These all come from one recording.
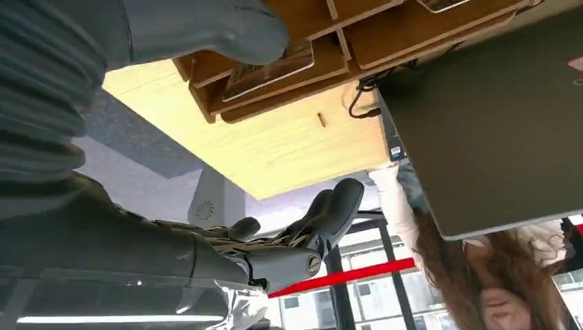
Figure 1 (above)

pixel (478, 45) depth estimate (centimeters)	35
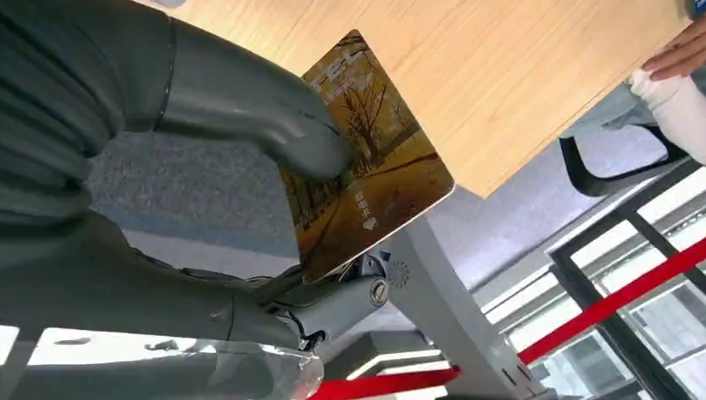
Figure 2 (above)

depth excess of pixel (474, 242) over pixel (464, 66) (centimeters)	210
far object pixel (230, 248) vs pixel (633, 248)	pixel (633, 248)
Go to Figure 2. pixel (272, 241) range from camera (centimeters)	162
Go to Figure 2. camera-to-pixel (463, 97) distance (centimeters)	37
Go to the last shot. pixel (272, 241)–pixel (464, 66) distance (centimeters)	139
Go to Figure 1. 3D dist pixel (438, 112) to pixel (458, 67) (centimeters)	8
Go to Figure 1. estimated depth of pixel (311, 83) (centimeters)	20
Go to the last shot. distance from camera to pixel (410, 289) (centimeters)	125
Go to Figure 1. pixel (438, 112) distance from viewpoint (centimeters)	30
